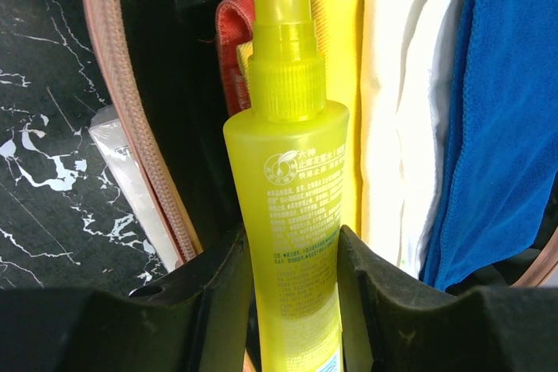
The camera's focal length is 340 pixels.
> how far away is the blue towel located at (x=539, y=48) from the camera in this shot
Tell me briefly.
Depth: 185mm.
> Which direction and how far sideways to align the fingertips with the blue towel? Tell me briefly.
Best guess: 136mm right.
